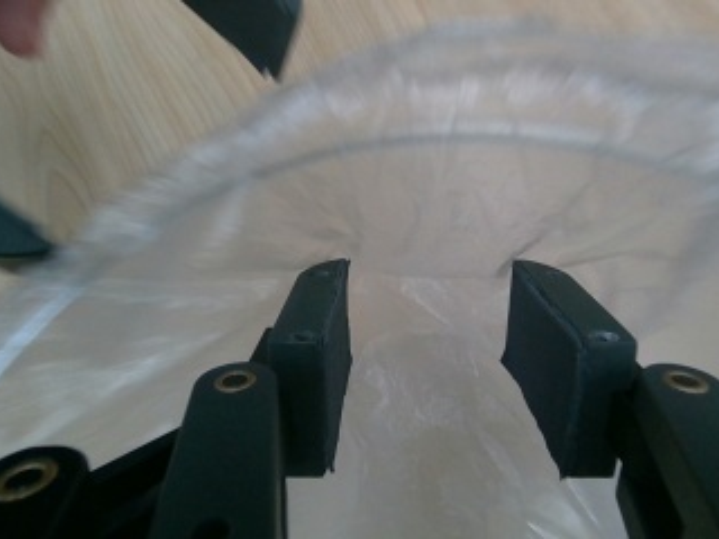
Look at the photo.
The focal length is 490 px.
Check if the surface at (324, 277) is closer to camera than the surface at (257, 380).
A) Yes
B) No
B
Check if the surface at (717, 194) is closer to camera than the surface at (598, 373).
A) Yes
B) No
B
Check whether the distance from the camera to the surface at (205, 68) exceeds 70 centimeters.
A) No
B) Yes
A
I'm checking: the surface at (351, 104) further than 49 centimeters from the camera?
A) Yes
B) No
B
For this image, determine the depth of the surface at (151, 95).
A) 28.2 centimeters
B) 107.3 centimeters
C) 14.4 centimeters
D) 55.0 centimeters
A
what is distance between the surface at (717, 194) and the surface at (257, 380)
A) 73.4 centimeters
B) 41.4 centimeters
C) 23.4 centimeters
C
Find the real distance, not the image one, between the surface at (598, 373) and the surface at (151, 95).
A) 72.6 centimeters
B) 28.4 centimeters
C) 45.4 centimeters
B
